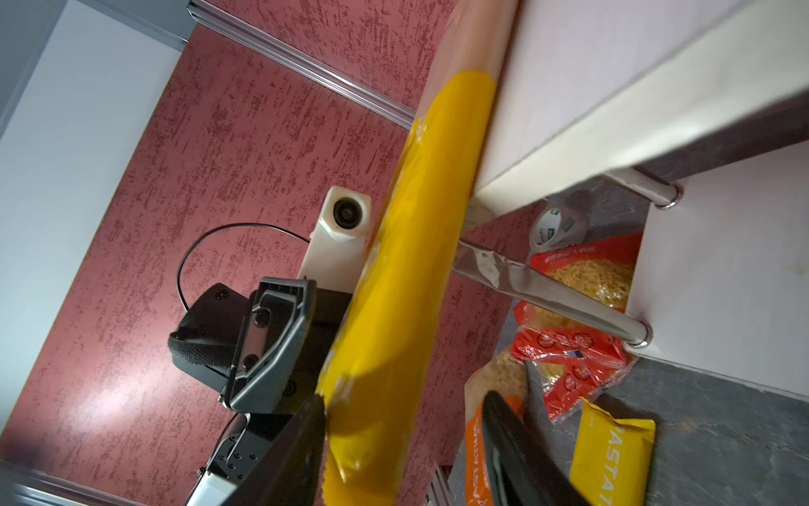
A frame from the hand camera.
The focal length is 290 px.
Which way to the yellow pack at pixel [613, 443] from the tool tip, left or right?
Right.

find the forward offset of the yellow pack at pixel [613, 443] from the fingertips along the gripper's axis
About 5.3in.

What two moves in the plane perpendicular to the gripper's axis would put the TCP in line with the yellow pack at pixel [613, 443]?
Right 9.9in; down 10.0in.

